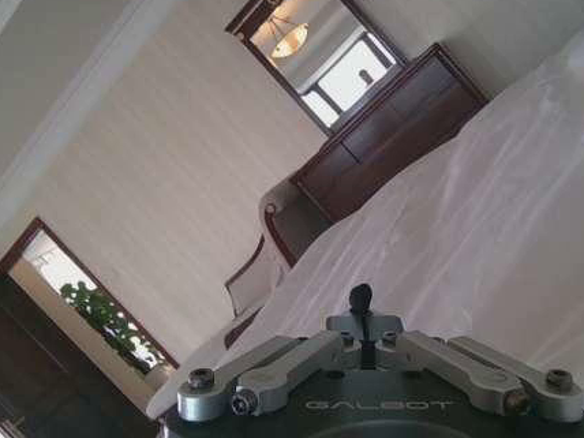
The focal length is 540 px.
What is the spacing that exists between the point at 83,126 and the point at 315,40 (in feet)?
6.329

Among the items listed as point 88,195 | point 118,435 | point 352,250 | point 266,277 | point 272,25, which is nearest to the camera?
point 352,250

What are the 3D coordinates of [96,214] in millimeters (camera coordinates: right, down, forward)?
(-1540, -34, 4366)

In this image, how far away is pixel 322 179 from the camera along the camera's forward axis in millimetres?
3163

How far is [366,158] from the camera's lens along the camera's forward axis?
304.1 centimetres

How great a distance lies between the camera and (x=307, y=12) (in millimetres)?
3321

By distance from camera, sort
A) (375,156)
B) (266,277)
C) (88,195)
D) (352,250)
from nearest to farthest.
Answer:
(352,250) < (375,156) < (266,277) < (88,195)

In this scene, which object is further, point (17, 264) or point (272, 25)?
point (17, 264)

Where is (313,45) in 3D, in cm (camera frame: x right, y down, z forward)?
(13.9, -110.6, 337.7)

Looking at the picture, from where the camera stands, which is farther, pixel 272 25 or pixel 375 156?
pixel 272 25

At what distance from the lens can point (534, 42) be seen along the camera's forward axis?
2991 mm

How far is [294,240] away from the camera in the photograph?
10.409ft

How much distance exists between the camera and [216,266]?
13.682ft

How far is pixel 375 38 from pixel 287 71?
0.618 meters

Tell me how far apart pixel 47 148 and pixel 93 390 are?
2.154m

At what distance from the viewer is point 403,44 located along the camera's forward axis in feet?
10.591

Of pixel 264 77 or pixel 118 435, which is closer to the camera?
pixel 264 77

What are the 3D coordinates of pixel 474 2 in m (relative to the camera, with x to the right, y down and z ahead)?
(1.072, -1.278, 3.024)

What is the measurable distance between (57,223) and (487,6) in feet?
11.899

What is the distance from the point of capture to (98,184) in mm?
4265

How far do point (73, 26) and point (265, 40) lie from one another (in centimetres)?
117.5

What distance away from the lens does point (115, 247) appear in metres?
4.412

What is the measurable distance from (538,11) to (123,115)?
2.888 metres
